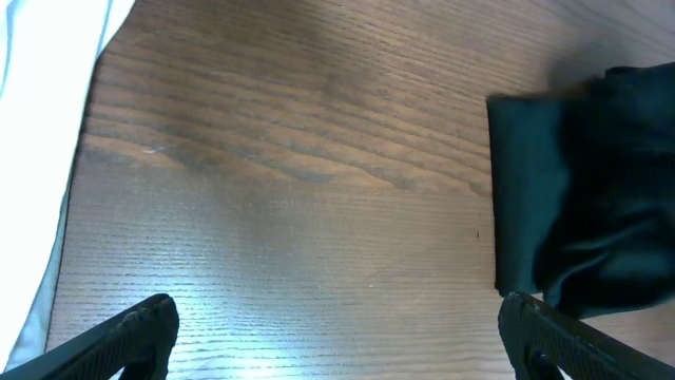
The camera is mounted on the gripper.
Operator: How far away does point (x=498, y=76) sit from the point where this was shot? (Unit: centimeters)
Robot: ~32.6 centimeters
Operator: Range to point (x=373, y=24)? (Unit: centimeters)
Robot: ~28.0 centimeters
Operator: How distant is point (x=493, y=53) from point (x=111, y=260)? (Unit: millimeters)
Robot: ~357 millimeters
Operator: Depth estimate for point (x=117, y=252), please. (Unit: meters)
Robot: ~0.221 meters
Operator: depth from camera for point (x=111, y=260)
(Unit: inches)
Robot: ~8.7 inches
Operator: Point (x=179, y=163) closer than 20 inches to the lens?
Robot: yes
